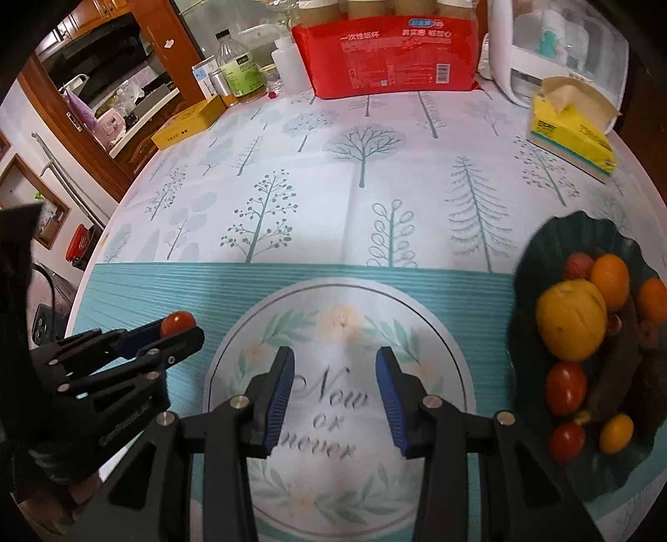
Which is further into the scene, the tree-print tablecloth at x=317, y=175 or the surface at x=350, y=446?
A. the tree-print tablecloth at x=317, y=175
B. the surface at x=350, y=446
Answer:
A
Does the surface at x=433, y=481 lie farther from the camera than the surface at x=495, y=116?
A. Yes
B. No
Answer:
B
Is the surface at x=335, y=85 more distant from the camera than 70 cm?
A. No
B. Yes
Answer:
A
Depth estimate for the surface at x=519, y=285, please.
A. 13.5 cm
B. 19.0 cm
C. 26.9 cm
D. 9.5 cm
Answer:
A
